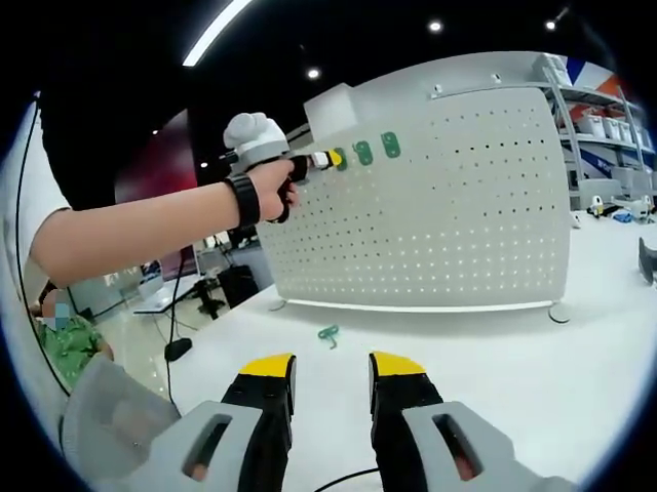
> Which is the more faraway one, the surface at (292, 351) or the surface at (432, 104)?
The surface at (292, 351).
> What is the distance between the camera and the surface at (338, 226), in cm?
43.5 cm.
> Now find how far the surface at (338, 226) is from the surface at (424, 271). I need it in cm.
19.0 cm.
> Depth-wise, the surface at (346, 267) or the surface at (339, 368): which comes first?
The surface at (339, 368).
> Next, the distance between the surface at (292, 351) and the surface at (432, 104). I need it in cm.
50.3 cm.
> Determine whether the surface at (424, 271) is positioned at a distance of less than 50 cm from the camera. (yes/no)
Yes.
